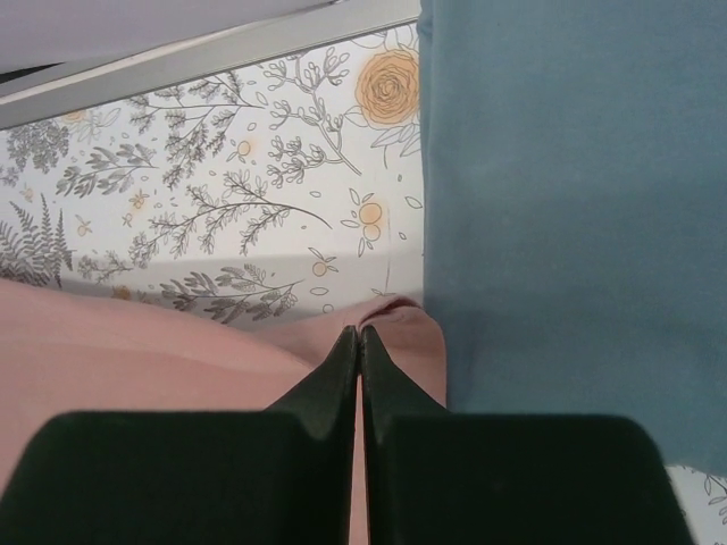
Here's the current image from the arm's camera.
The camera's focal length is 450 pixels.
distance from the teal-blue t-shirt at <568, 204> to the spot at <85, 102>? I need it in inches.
13
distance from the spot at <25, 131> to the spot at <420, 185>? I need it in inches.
13
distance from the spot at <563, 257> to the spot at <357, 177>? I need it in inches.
4
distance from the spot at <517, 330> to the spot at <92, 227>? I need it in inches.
12
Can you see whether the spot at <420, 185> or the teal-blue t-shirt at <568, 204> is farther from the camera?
spot at <420, 185>
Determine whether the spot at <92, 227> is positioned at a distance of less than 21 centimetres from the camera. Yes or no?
no
